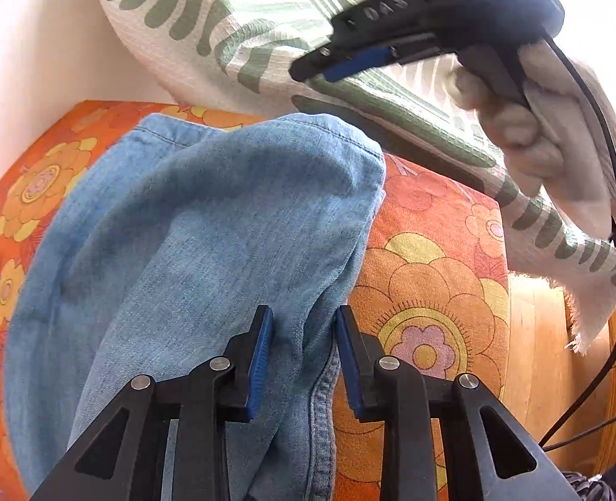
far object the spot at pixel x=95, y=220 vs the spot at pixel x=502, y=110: The spot at pixel x=95, y=220
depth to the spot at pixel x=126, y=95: 0.290 m
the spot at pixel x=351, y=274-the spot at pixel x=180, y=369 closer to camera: The spot at pixel x=180, y=369
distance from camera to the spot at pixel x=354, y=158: 0.166 m
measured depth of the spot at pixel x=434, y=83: 0.497 m
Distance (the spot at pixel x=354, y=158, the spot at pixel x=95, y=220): 0.196 m
